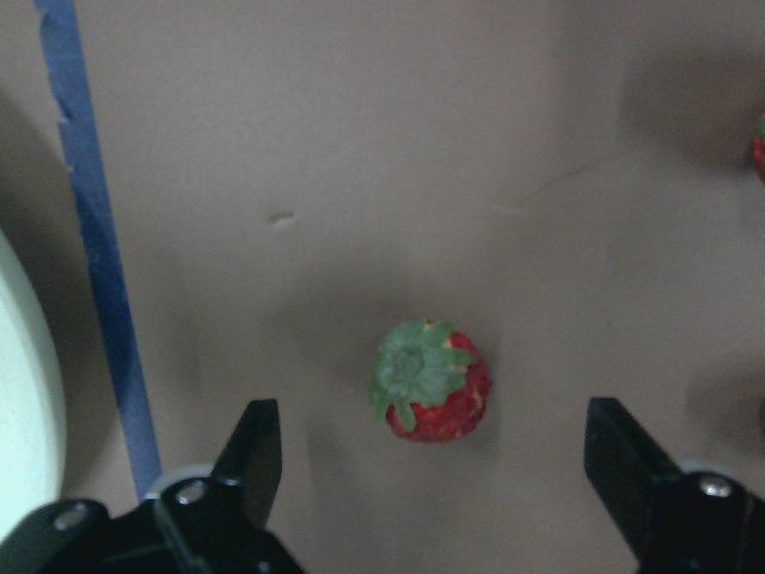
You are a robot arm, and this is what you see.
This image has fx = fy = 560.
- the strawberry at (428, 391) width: 0.030 m
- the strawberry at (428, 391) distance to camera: 0.142 m
